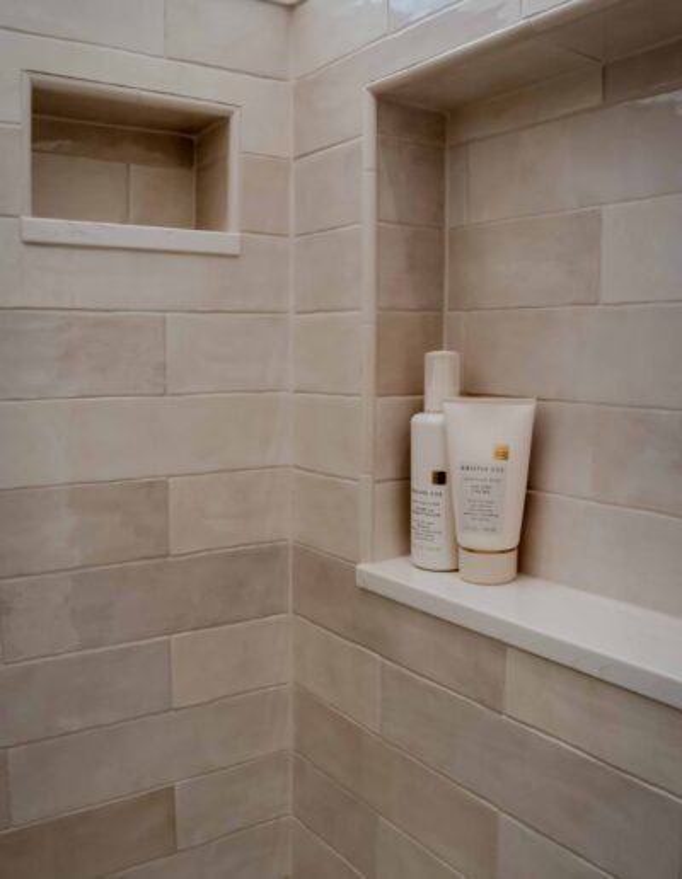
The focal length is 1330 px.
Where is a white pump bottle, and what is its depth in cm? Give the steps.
Position in the image: (433, 469)
Edge pixels: (430, 569), (437, 351)
Size in pixels = √((437 - 430)² + (569 - 351)²) = 218 px
True size ≈ 19.4 cm
Depth = focal length × true size / size in pixels = 1330 × 19.4 / 218 = 118.4 cm
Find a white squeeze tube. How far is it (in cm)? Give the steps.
Position in the image: (488, 481)
Edge pixels: (488, 397), (488, 583)
Size in pixels = 583 - 397 = 186 px
True size ≈ 15.8 cm
Depth = focal length × true size / size in pixels = 1330 × 15.8 / 186 = 113.0 cm
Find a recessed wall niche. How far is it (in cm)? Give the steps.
Position in the image: (130, 169)
Edge pixels: (29, 145), (234, 193)
Size in pixels = √((234 - 29)² + (193 - 145)²) = 211 px
True size ≈ 19.8 cm
Depth = focal length × true size / size in pixels = 1330 × 19.8 / 211 = 124.8 cm
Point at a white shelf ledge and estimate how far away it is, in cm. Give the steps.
Position in the image: (128, 237)
Edge pixels: (21, 227), (239, 244)
Size in pixels = √((239 - 21)² + (244 - 227)²) = 219 px
True size ≈ 19.7 cm
Depth = focal length × true size / size in pixels = 1330 × 19.7 / 219 = 119.6 cm
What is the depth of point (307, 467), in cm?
129.2
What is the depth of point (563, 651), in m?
1.010
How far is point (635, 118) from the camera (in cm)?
107.4
